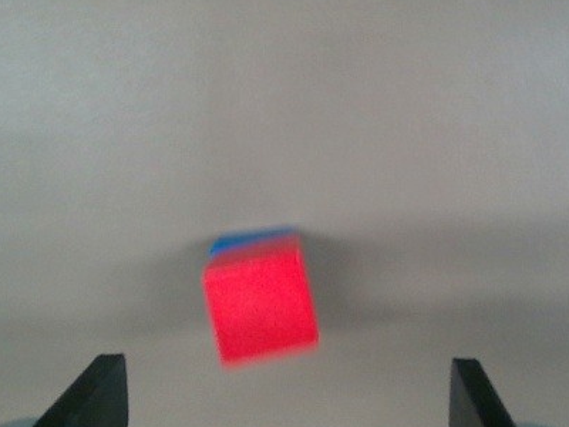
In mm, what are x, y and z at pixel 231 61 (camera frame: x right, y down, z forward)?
(-34, -97, 350)

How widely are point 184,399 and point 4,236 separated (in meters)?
0.155

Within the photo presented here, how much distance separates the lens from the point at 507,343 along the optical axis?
14.63 inches

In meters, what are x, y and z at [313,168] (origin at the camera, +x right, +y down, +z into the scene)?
(0.020, -0.030, 0.358)

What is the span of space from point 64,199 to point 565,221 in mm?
331

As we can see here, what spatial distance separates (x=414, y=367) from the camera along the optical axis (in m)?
0.374

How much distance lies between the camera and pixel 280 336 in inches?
10.80

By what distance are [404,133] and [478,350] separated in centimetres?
15.7

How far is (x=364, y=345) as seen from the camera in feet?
1.222

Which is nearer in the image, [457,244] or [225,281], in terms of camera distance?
[225,281]

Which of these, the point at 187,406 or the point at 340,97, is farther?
the point at 187,406

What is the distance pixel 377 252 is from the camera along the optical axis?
1.196 feet

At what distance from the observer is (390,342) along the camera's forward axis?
0.372 meters

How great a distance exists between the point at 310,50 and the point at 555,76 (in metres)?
0.165

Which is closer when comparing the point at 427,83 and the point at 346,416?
the point at 427,83

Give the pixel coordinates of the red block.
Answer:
[261, 301]

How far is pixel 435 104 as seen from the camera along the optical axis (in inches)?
13.85

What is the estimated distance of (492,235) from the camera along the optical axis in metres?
0.362
